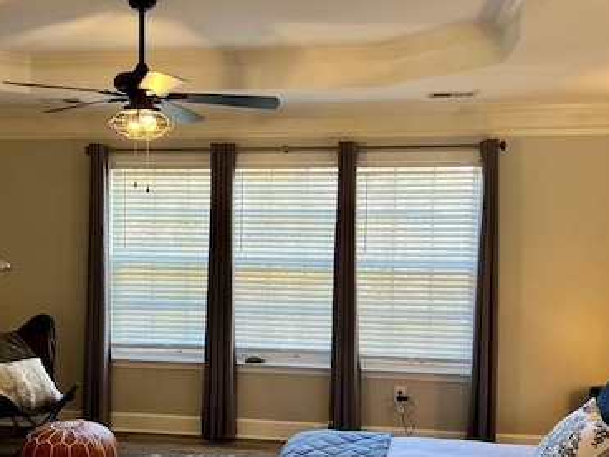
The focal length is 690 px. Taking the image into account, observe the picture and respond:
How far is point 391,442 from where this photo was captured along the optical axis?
3.80 m

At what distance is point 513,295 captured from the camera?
531 centimetres

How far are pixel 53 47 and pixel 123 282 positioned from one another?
200cm

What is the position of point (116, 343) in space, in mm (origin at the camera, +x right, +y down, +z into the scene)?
(-1532, 937, 5471)

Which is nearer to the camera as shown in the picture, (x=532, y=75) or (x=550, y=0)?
(x=550, y=0)

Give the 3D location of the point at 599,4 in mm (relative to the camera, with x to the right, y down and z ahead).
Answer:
(1174, -895, 2957)

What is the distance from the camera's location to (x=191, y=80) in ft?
14.9

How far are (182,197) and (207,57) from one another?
4.33ft

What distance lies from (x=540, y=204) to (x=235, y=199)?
2.27m

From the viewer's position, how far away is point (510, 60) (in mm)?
3867

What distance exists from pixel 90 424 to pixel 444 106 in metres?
3.33

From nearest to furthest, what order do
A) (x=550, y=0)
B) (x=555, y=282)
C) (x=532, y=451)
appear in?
(x=550, y=0) < (x=532, y=451) < (x=555, y=282)

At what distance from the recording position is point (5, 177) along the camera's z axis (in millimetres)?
5489

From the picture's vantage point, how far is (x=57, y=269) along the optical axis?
547 centimetres

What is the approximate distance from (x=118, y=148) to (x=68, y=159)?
42 cm

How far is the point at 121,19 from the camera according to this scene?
12.3 feet

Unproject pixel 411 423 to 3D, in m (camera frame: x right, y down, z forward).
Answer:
(0.81, 1.49, 5.34)

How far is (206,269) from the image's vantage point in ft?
17.8

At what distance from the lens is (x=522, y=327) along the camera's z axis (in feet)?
17.4

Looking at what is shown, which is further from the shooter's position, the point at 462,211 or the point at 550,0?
the point at 462,211

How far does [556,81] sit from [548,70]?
1.23 ft

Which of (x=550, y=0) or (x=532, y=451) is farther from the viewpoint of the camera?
(x=532, y=451)

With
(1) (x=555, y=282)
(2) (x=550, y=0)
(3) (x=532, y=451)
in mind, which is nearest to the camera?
(2) (x=550, y=0)
